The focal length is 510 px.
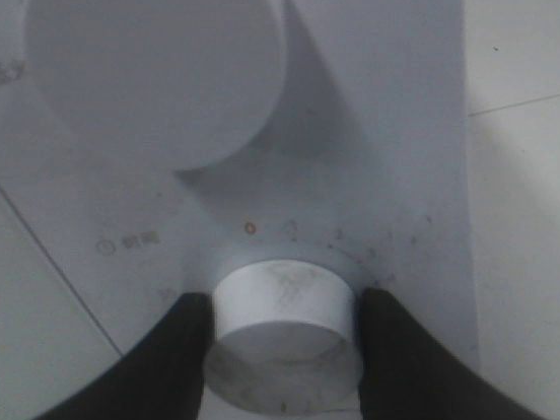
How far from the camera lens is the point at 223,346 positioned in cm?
10.8

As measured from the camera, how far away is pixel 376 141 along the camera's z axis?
0.10 metres

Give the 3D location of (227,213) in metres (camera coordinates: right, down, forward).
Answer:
(-0.011, 0.001, 0.110)

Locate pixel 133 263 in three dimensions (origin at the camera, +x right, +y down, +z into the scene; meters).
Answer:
(-0.034, 0.012, 0.119)

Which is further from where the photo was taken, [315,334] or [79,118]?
[315,334]

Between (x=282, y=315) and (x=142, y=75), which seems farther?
(x=282, y=315)

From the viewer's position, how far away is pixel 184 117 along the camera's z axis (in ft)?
0.26

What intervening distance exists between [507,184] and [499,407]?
25.8 cm

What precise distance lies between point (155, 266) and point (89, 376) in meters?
0.06

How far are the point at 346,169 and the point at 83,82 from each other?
52 millimetres

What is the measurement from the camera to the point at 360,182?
0.10m

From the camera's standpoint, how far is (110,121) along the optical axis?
0.258 ft

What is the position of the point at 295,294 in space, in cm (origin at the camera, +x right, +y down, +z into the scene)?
(0.3, 1.8, 10.7)

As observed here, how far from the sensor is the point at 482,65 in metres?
0.42

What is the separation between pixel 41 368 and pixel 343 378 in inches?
3.60

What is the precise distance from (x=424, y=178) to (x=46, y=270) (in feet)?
0.29

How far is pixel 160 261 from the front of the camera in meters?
0.12

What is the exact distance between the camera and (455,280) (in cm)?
12.4

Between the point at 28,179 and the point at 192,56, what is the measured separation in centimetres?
5.4

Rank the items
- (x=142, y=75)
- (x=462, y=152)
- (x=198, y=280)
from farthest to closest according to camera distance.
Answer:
(x=198, y=280) > (x=462, y=152) > (x=142, y=75)

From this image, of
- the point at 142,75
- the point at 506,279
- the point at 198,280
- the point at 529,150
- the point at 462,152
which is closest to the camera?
the point at 142,75

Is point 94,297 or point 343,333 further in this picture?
point 94,297

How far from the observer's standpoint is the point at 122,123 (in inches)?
3.11
